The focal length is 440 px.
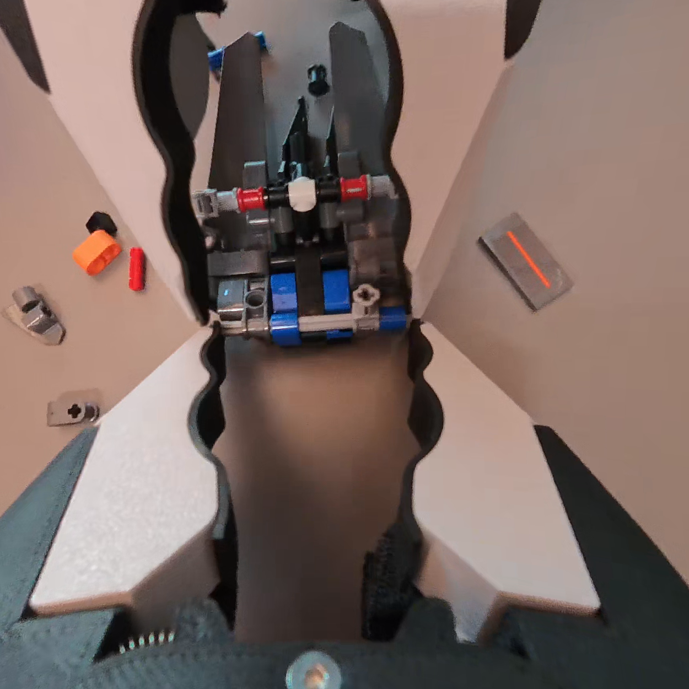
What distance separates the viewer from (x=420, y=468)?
8.0 centimetres

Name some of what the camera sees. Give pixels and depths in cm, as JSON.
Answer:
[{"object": "small red pin", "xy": [135, 268], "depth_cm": 15.5}, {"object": "table", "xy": [647, 128], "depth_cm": 17.3}, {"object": "lego assembly", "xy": [297, 265], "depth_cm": 13.9}]

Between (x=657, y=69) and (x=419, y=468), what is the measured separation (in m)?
0.186

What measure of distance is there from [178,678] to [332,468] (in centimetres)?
10.0

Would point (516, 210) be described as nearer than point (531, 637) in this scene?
No

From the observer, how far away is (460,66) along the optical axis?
3.33 inches

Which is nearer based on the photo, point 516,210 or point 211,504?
point 211,504

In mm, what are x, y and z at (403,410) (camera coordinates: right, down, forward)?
(19, 23, 149)

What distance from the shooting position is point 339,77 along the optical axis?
6.58 inches

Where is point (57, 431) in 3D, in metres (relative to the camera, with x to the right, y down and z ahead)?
(-0.099, 0.031, 0.146)

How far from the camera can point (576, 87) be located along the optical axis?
176 millimetres

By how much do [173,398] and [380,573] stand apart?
0.286ft

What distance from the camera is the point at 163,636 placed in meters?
0.063

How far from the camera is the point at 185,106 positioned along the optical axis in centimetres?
12.0

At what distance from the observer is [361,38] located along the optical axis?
0.563 feet

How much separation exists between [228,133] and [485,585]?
154 millimetres

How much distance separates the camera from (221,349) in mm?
125
